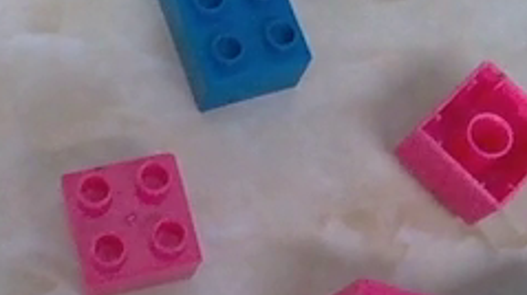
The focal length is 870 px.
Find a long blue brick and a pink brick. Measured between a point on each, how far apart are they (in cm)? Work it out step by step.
Long blue brick: at (228, 12), depth ~ 24.6 cm
Pink brick: at (131, 212), depth ~ 23.0 cm
Offset in the image plane ~ 6.4 cm
Depth offset = 24.6 - 23.0 = 1.6 cm
Straight-line distance = sqrt(offset in the image plane**2 + depth offset**2) = sqrt(6.4**2 + 1.6**2) = 6.6 cm
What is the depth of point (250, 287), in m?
0.25
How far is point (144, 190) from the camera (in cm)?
22.6
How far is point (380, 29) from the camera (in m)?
0.27
